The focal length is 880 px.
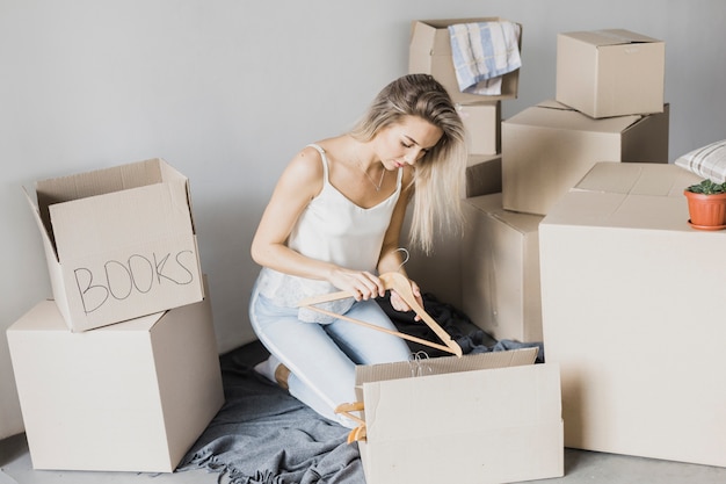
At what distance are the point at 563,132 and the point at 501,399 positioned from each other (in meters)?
0.85

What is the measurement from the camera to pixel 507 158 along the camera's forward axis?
243 centimetres

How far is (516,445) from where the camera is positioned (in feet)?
5.92

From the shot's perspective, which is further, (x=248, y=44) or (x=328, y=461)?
(x=248, y=44)

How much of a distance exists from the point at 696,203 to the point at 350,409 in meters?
0.78

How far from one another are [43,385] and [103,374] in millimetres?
148

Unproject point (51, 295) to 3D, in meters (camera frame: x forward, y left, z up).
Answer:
(2.20, 0.78, -0.13)

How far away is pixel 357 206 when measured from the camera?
2082mm

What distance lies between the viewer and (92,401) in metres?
1.94

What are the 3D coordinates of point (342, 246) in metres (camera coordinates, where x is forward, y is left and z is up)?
(2.12, 0.05, -0.01)

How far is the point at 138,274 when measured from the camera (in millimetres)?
1909

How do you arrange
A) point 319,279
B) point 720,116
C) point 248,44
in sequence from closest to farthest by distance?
1. point 319,279
2. point 248,44
3. point 720,116

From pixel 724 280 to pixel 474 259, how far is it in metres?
0.98

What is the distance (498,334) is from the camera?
253 centimetres

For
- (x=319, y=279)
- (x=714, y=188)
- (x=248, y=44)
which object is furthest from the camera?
(x=248, y=44)

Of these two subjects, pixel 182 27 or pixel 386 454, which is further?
pixel 182 27

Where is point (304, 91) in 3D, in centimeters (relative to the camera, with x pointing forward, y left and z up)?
(260, 17, 45)

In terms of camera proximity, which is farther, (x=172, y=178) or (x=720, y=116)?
(x=720, y=116)

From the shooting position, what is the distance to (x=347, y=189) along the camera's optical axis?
2.07 metres

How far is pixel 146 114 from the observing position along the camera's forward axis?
228cm

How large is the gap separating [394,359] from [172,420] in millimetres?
542

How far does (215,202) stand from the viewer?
2.48m

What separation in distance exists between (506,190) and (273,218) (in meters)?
0.76
